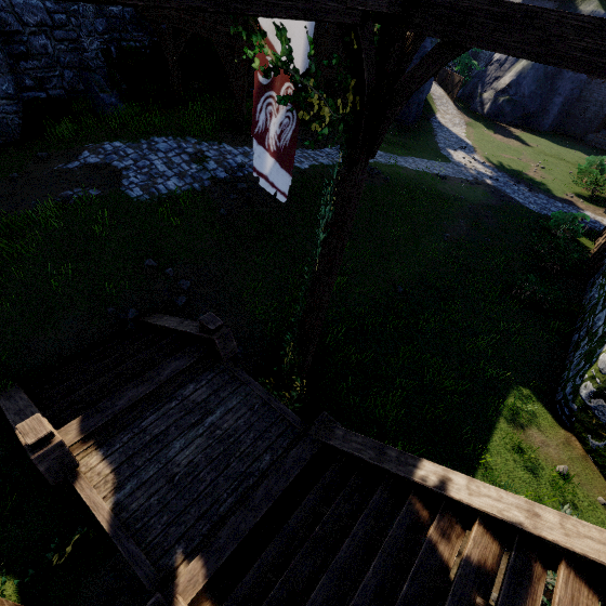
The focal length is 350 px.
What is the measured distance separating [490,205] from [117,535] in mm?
22436

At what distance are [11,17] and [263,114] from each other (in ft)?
44.5

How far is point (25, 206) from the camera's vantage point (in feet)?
29.9

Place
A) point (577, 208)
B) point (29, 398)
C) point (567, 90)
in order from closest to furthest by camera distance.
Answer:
point (29, 398) < point (577, 208) < point (567, 90)

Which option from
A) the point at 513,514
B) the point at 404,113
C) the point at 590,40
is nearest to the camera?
the point at 590,40

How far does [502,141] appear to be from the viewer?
32827 millimetres

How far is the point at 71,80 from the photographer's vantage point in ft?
42.3

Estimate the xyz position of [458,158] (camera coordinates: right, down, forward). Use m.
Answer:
(11.42, -10.66, 26.79)

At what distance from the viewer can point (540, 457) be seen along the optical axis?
896 centimetres

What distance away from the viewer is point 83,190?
9.61 metres

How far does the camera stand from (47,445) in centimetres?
432

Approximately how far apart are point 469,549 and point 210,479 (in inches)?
132

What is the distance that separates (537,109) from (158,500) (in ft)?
155

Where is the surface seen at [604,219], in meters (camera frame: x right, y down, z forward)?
(18.44, -5.08, 22.36)

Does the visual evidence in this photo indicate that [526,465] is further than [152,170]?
No

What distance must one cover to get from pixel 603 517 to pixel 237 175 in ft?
43.9

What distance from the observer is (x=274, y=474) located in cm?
493

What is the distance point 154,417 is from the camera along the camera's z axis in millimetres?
5395

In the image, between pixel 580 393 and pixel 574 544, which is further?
pixel 580 393

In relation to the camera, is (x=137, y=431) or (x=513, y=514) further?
(x=137, y=431)

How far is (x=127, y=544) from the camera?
4.09 metres

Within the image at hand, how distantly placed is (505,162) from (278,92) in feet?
98.9

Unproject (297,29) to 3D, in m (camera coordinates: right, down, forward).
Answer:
(-0.07, -2.64, 3.49)
